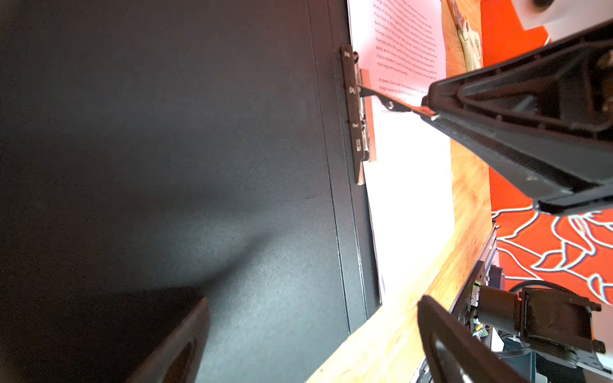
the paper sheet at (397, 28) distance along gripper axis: 20.5 cm
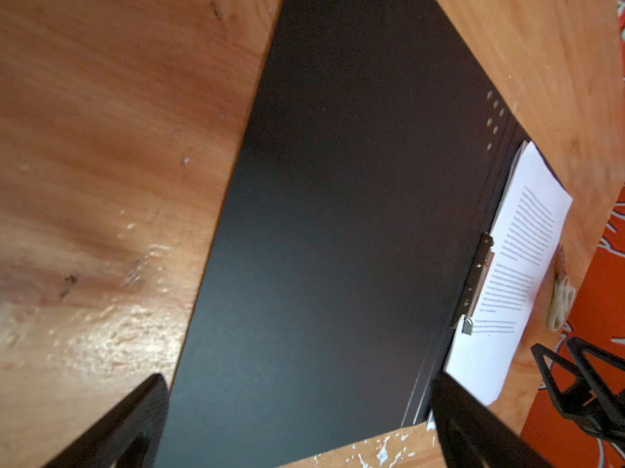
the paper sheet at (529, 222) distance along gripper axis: 23.7 cm
